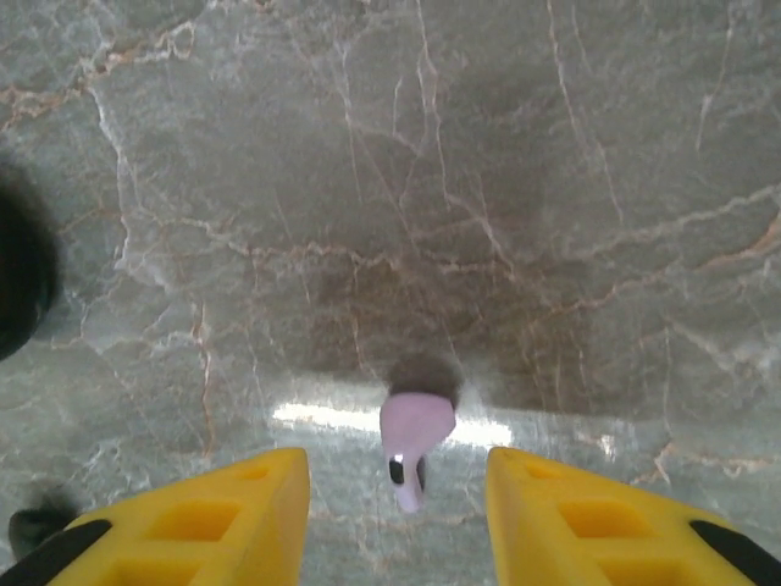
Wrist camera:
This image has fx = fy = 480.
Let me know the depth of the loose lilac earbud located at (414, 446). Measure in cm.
9.9
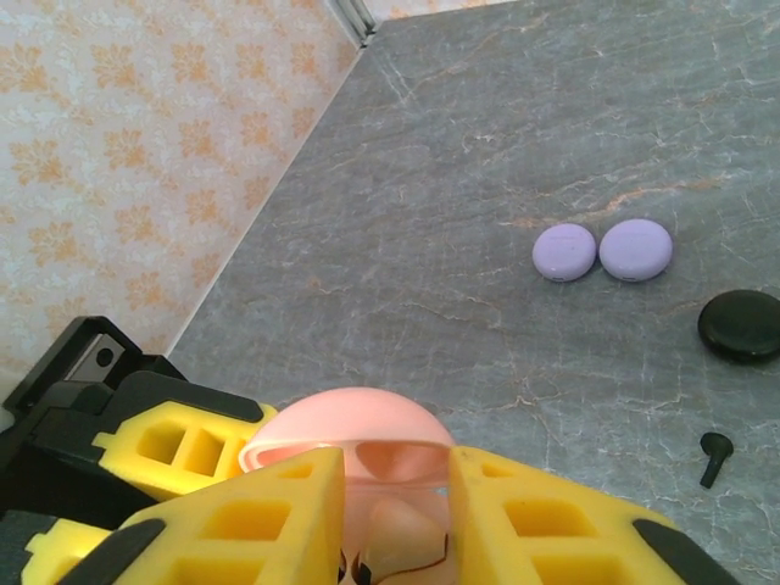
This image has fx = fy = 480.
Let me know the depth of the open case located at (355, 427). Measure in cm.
9.5
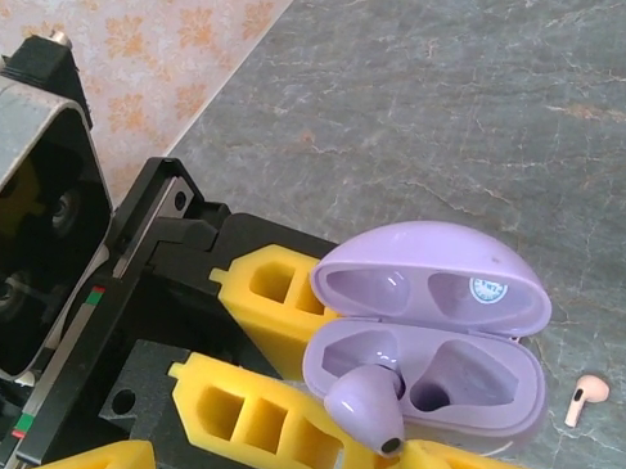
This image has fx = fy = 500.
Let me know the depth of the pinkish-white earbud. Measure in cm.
29.0
